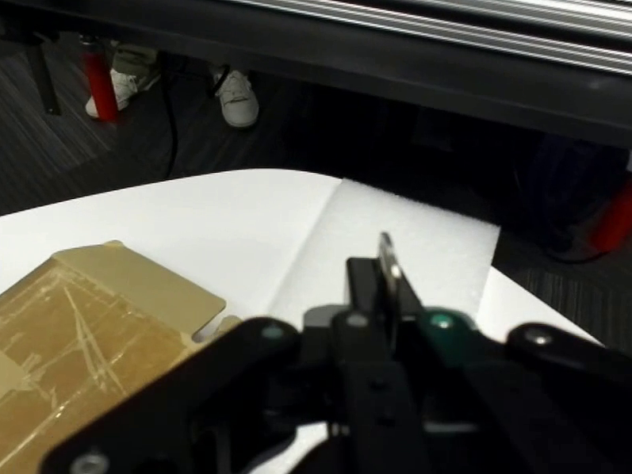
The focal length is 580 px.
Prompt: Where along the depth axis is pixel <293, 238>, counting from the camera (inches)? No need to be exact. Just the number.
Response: 16

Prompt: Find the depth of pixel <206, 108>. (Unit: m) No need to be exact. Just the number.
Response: 1.72

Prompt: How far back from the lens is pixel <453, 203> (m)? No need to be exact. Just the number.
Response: 1.54

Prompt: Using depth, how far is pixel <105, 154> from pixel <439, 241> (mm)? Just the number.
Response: 1392

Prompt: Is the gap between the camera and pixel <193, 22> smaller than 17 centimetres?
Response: no

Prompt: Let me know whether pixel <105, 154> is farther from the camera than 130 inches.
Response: no

